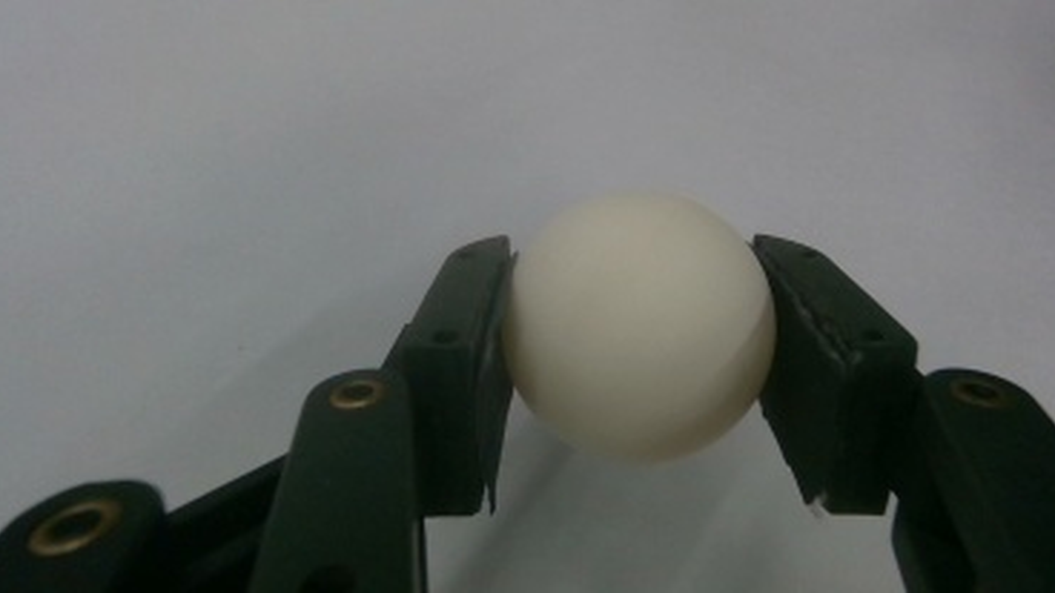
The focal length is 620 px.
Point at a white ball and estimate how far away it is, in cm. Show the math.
Pixel: (640, 322)
Edges: (505, 328), (772, 328)
Span in pixels = 772 − 505 = 267 px
Actual span ≈ 3.3 cm
Distance = focal length × actual span / span in pixels = 620 × 3.3 / 267 = 7.7 cm
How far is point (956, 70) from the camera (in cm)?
21.5
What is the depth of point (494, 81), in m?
0.183
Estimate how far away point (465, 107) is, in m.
0.176
